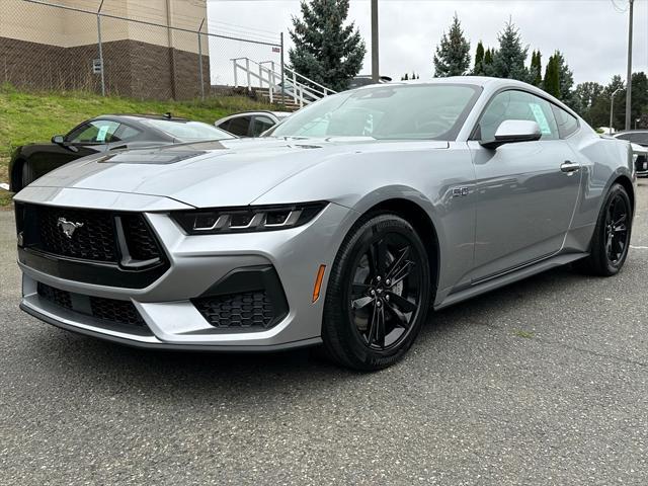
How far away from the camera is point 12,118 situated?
12.8 meters

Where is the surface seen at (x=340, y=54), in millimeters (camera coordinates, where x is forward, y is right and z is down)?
(24078, 647, -7311)

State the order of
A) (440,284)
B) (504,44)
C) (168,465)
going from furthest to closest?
(504,44), (440,284), (168,465)

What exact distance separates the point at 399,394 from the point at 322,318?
466mm

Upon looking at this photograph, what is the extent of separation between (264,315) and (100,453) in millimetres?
760

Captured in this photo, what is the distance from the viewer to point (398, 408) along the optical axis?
8.23ft

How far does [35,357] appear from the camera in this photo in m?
3.06

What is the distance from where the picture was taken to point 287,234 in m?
2.41

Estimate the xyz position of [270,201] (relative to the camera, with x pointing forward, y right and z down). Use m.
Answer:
(2.39, -0.20, -0.16)

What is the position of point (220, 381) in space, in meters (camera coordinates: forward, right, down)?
(2.75, -0.46, 0.61)

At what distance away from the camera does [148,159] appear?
2.86 metres

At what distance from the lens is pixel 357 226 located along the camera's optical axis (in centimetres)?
269

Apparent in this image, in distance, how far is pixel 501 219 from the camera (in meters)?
3.46

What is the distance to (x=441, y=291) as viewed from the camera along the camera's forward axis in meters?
3.20

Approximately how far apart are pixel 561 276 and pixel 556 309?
3.33ft

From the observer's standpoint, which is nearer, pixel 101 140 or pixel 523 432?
pixel 523 432

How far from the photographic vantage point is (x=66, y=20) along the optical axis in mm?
19391

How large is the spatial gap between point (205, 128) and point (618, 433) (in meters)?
6.21

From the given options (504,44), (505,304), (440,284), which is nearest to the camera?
(440,284)

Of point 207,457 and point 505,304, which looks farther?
point 505,304

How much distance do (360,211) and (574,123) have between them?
107 inches

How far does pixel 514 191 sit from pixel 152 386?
2204 mm

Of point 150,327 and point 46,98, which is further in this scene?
point 46,98
